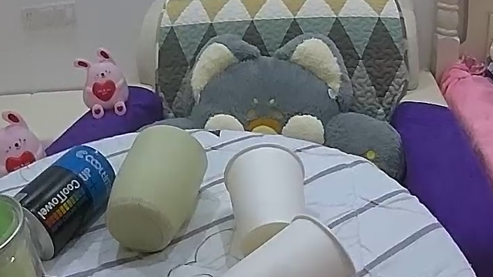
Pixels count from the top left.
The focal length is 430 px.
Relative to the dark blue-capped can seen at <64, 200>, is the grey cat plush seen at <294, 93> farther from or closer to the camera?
farther
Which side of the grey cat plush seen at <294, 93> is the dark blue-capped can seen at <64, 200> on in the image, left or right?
left
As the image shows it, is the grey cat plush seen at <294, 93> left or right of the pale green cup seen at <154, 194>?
right
